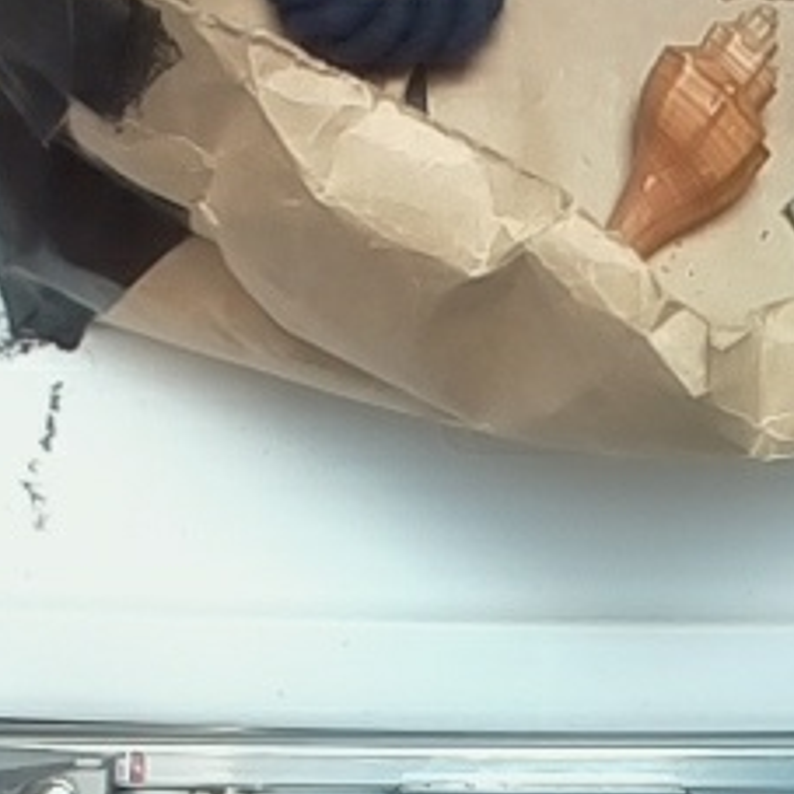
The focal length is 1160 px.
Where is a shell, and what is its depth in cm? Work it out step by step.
Pixel: (701, 131)
Edge pixels: (676, 239), (728, 21)
Apparent size = sqrt((728 - 676)^2 + (239 - 21)^2) = 224 px
Actual size ≈ 5.2 cm
Distance from the camera = focal length * actual size / apparent size = 1160 * 5.2 / 224 = 26.9 cm
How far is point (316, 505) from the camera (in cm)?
28.3
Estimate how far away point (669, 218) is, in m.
0.275
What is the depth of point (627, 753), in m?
0.277
